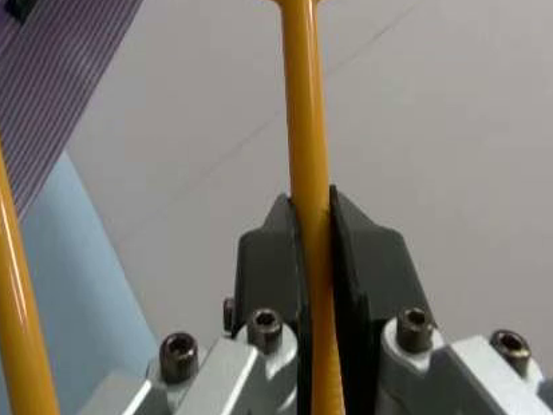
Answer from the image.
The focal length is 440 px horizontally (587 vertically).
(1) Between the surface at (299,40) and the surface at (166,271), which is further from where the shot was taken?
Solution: The surface at (166,271)
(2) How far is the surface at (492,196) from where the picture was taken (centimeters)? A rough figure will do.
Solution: 64 cm
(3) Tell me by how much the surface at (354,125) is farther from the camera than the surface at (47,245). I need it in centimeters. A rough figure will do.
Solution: 15 cm
